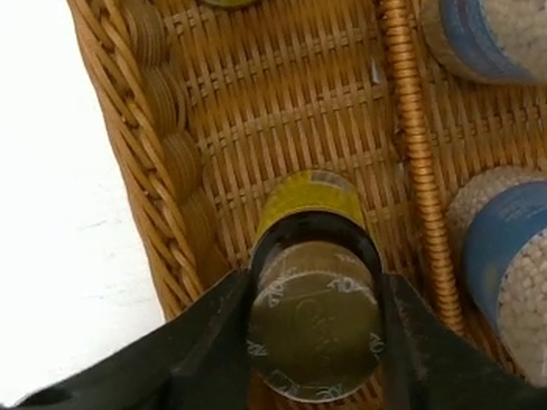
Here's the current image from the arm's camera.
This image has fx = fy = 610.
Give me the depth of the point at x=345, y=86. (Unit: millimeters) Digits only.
262
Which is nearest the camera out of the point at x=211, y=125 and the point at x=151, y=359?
point at x=151, y=359
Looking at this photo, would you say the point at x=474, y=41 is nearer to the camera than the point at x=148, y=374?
no
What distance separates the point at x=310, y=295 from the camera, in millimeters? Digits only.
123
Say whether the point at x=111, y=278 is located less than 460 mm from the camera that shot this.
yes
